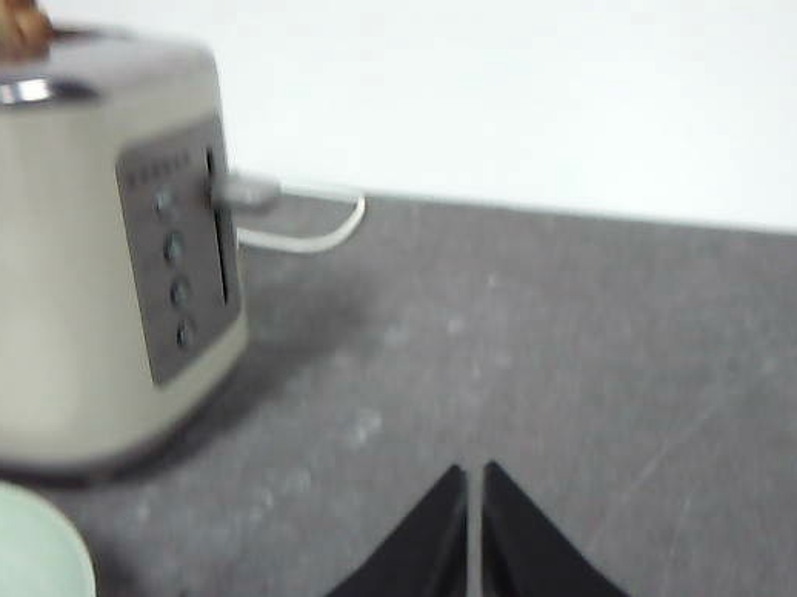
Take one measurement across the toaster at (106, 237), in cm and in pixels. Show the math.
Real size ≈ 20.1 cm
Opposite edges: (105, 32), (108, 466)
Size in pixels = √((108 - 105)² + (466 - 32)²) = 434 px
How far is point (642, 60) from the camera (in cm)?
64.5
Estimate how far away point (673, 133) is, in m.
0.67
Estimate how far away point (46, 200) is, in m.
0.26
